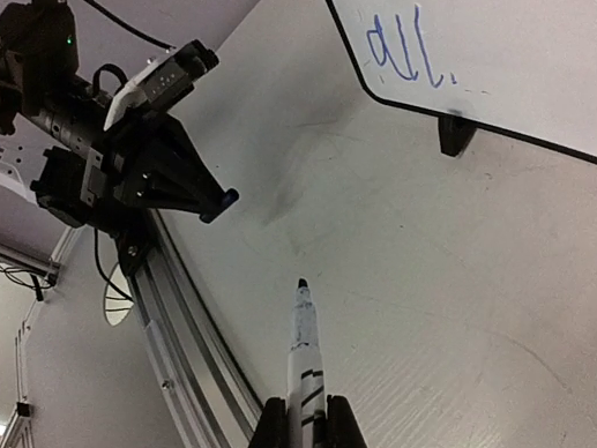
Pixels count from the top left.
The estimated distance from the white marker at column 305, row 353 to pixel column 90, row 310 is 55.6 cm.
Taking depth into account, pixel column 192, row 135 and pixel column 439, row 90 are 39.6 cm apart.
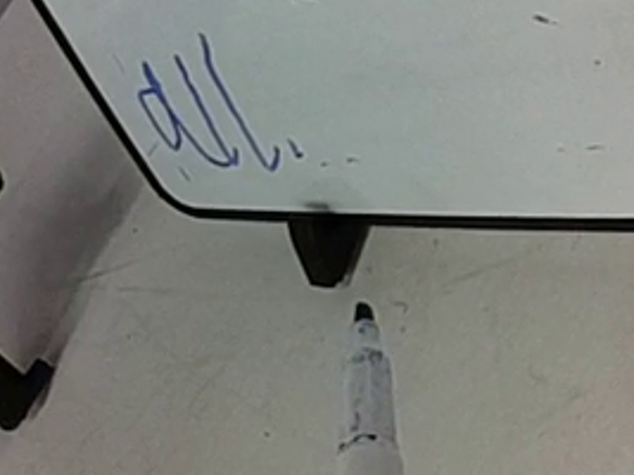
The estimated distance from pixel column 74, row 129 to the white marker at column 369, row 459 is 45.3 cm.
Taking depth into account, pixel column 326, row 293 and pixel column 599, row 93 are 15.3 cm apart.
